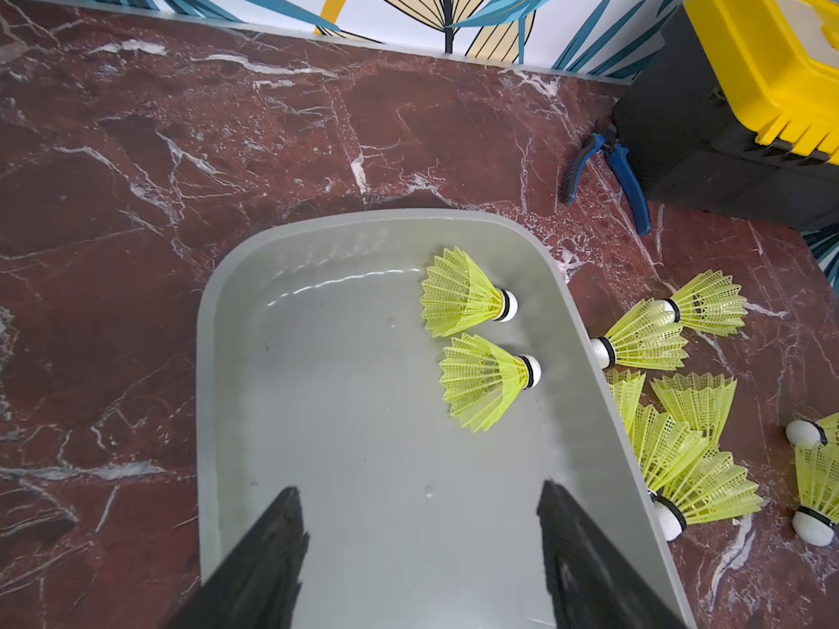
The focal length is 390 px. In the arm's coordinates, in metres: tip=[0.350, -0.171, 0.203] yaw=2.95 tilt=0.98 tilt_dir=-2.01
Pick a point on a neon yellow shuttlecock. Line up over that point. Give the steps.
Neon yellow shuttlecock: pixel (463, 302)
Spot straight below the gripper: (325, 493)
Offset right in the picture ~ 0.083 m
Offset up in the picture ~ 0.119 m
Picture right, in the arm's axes = (cos(yaw), sin(yaw)) = (cos(2.95), sin(2.95)) = (-0.982, 0.190)
Picture up, in the arm's axes = (-sin(yaw), cos(yaw)) = (-0.190, -0.982)
Move = offset right * picture right + offset up * picture up = 0.083 * (-0.982, 0.190) + 0.119 * (-0.190, -0.982) = (-0.104, -0.101) m
Goal = tip + move = (0.350, -0.171) + (-0.104, -0.101) = (0.246, -0.272) m
Length of the move = sqrt((-0.104)**2 + (-0.101)**2) = 0.145 m
Lined up before moving (within 0.02 m)? 0.145 >= 0.02, so no
